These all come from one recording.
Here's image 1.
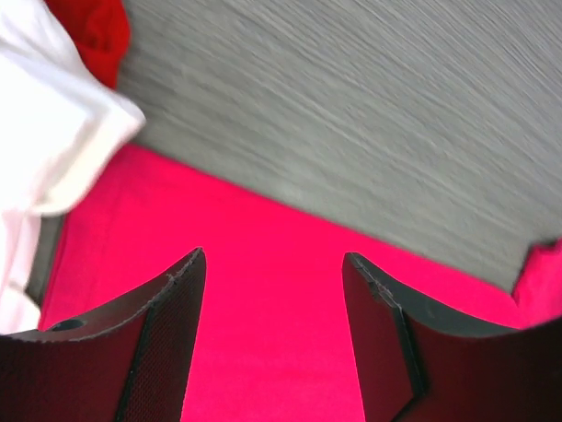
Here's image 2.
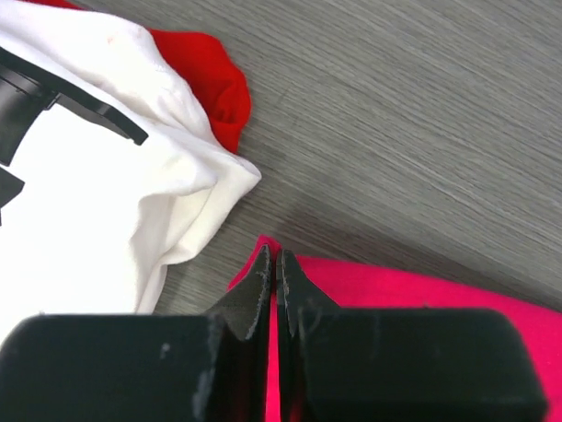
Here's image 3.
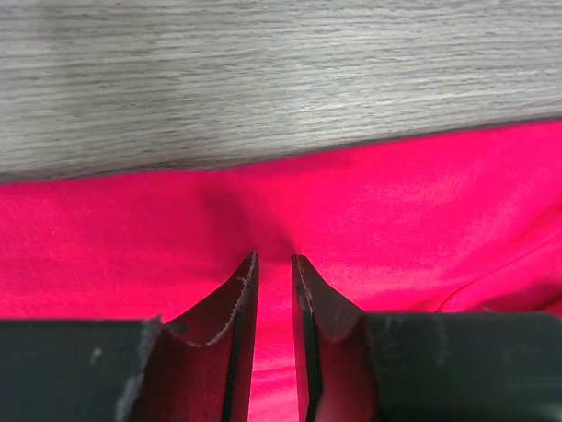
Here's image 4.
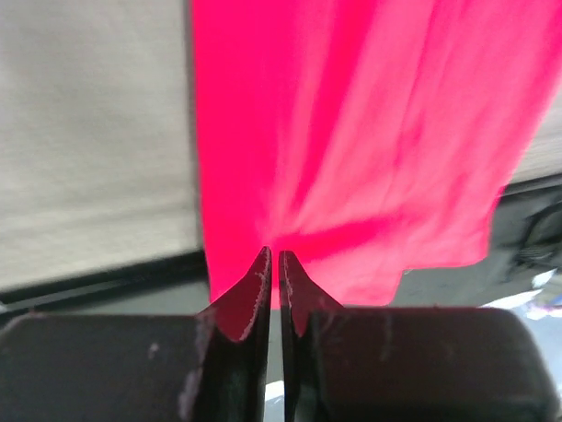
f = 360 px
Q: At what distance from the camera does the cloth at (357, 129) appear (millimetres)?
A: about 171 millimetres
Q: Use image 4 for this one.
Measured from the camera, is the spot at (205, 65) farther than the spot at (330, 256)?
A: no
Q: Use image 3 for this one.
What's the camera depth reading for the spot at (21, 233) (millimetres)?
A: about 117 millimetres
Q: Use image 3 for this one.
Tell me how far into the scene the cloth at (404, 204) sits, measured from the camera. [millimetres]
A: about 154 millimetres
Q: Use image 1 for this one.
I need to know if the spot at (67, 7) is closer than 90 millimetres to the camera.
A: no
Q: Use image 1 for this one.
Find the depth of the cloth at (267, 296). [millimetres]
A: about 250 millimetres
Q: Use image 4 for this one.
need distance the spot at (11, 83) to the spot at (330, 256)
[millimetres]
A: about 157 millimetres
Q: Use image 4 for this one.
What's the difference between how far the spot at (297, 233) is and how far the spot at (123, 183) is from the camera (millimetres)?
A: about 48 millimetres
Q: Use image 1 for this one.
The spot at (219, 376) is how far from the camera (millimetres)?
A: about 255 millimetres
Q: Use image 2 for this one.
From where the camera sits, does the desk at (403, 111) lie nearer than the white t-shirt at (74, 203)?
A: no
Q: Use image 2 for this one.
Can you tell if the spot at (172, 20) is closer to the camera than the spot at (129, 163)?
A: no
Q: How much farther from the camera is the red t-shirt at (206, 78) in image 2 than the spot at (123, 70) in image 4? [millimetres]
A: 71 millimetres
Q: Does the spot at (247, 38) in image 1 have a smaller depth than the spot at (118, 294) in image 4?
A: no
